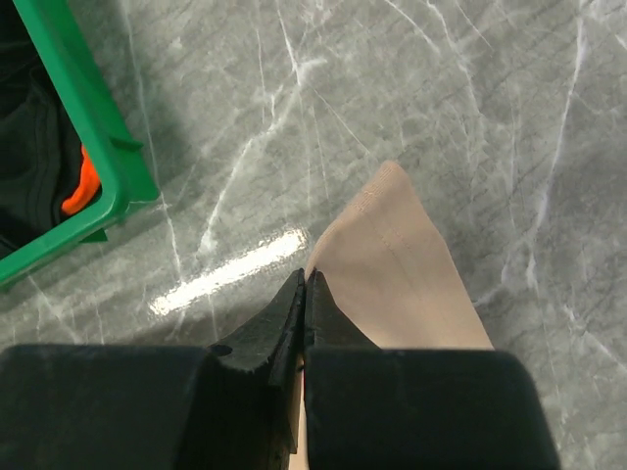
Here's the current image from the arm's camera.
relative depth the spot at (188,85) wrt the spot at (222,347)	197 millimetres
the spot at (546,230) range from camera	234 millimetres
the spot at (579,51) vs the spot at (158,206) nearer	the spot at (579,51)
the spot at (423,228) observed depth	257 millimetres
